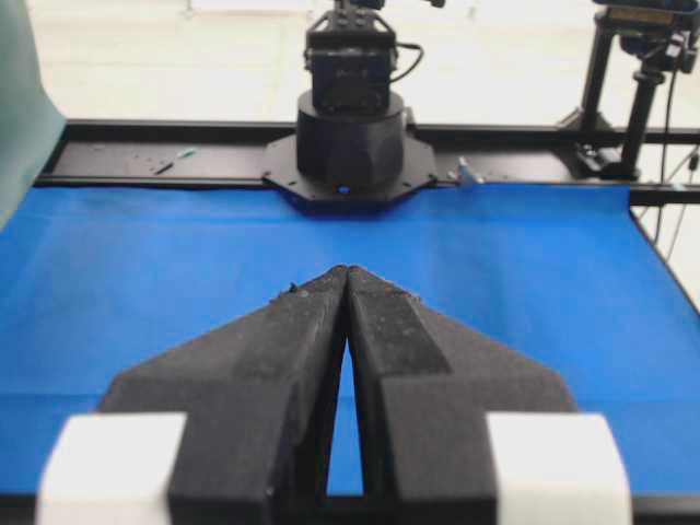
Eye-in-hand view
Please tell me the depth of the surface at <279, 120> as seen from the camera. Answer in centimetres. 93.6
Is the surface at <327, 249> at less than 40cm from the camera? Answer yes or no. no
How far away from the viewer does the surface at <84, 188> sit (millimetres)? 779
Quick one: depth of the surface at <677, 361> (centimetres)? 56.5
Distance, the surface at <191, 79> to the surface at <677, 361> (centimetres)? 268.0
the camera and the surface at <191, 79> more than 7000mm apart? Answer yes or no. no
